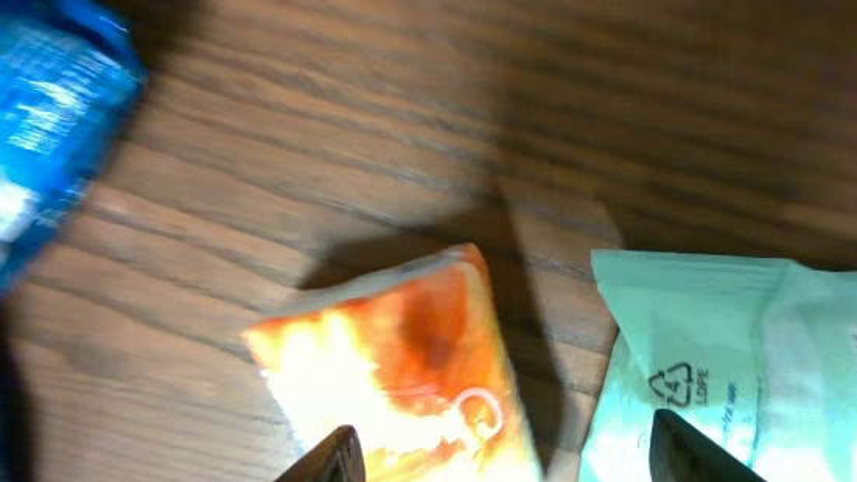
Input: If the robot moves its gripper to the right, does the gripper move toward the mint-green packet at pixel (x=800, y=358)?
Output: Yes.
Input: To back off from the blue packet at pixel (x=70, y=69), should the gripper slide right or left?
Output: Right.
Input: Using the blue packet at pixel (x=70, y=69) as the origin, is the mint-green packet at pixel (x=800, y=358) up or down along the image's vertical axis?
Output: Down.
